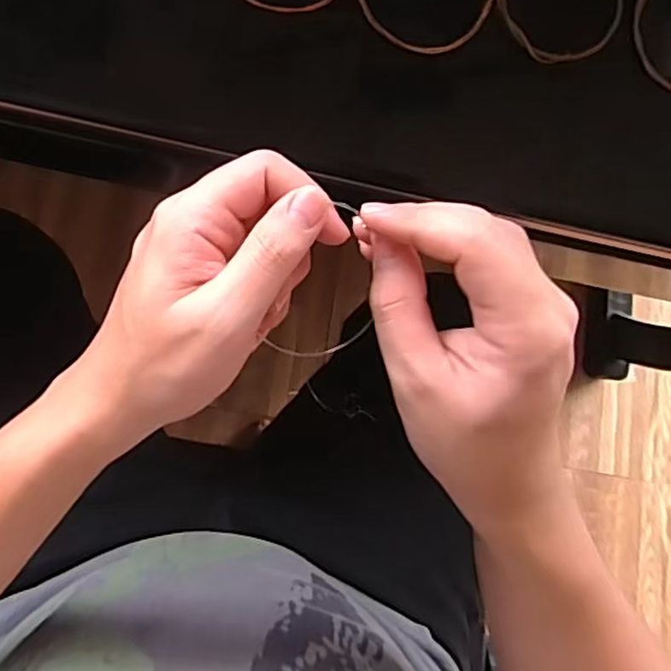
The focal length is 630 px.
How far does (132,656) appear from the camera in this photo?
0.323 m

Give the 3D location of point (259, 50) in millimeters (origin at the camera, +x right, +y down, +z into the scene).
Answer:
(-65, -245, 506)

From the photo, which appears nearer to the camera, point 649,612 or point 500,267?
point 500,267

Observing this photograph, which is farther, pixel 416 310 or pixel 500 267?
pixel 416 310

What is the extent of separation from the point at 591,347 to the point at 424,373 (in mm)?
1063

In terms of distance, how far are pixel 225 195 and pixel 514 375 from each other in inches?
4.61

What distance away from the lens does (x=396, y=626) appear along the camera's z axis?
0.480 meters

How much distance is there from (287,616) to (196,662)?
2.55 inches

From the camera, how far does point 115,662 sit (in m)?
0.316

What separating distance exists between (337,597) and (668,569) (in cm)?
104.0

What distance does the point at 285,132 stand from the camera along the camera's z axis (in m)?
0.553

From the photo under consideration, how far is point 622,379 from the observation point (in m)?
1.223

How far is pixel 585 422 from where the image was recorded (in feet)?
4.075

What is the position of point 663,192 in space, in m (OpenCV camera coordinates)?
(0.237, -0.111, 0.497)

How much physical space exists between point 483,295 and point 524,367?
0.027 m

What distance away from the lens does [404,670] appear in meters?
0.399

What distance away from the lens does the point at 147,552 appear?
410mm

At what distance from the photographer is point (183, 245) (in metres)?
0.217

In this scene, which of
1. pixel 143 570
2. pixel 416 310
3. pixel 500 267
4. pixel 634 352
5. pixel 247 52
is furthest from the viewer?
pixel 634 352

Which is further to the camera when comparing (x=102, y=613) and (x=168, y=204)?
(x=102, y=613)

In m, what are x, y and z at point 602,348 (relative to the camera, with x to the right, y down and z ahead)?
(0.457, 0.007, 1.218)

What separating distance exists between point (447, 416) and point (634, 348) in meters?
1.068

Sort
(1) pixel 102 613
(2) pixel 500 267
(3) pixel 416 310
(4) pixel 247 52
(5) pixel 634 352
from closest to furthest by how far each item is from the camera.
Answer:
(2) pixel 500 267, (3) pixel 416 310, (1) pixel 102 613, (4) pixel 247 52, (5) pixel 634 352
